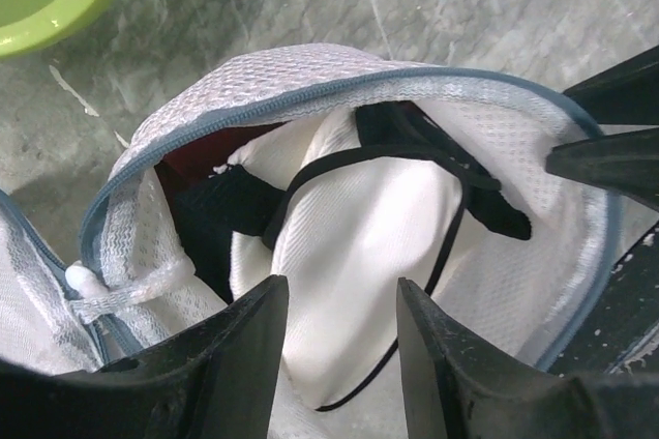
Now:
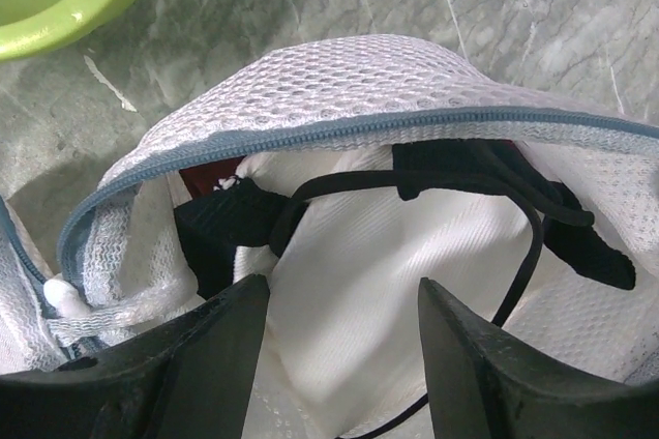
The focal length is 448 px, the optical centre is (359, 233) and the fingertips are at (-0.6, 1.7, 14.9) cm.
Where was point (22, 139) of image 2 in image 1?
out of view
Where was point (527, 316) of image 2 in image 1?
[461, 277]
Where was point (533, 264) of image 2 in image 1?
[457, 224]
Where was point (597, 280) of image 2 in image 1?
[505, 234]
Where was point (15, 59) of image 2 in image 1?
out of view
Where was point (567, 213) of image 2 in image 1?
[481, 180]
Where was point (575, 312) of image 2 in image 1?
[497, 268]
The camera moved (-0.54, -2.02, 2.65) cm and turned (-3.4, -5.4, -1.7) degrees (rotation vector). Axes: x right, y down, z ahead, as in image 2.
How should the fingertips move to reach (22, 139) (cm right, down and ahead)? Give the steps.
In image 1: out of view, so can't triangulate
Estimated depth ≈ 20.3 cm
Right of the camera ≈ -15.5 cm
Down from the camera ≈ -4.3 cm
From the fingertips = (right, down, depth) − fingertips = (-15.5, -4.3, 20.3) − (-0.6, 1.7, 14.9) = (-14.9, -6.0, 5.4) cm
Would closing now pinch that exact spot? no
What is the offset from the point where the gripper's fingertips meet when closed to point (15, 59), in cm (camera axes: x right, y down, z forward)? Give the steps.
In image 1: out of view, so can't triangulate
Estimated depth ≈ 12.9 cm
Right of the camera ≈ -10.1 cm
Down from the camera ≈ -5.1 cm
From the fingertips = (right, down, depth) − fingertips = (-10.1, -5.1, 12.9) − (-0.6, 1.7, 14.9) = (-9.5, -6.8, -2.0) cm
Would closing now pinch that exact spot? no
